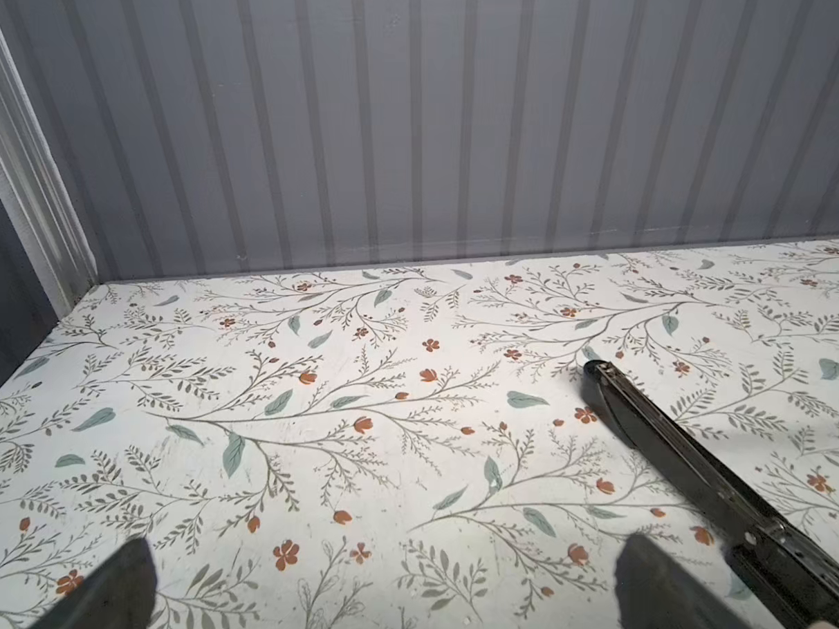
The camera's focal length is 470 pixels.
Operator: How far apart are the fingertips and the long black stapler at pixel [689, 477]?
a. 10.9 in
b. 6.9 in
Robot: a
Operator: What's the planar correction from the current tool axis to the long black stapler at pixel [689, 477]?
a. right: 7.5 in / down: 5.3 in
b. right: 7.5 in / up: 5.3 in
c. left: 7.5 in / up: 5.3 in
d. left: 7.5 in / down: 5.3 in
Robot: a
